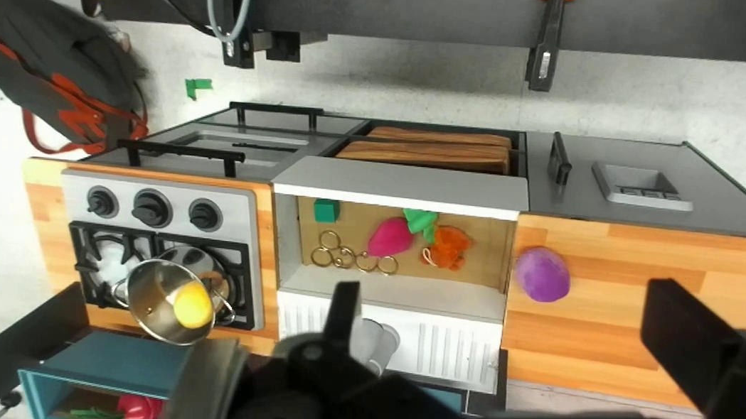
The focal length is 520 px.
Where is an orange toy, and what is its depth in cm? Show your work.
Pixel: (451, 240)
Edge pixels: (439, 267), (455, 228)
Apparent span = √((455 − 439)² + (267 − 228)²) = 42 px
Physical span ≈ 6.4 cm
Distance = focal length × physical span / apparent span = 520 × 6.4 / 42 = 79.2 cm
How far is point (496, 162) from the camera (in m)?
0.863
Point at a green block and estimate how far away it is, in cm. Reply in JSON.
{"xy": [324, 206], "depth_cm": 77.6}
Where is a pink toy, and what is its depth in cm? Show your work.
Pixel: (391, 240)
Edge pixels: (368, 246), (408, 230)
Apparent span = √((408 − 368)² + (246 − 230)²) = 43 px
Physical span ≈ 6.6 cm
Distance = focal length × physical span / apparent span = 520 × 6.6 / 43 = 79.8 cm
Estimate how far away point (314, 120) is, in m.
1.089
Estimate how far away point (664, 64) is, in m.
1.060
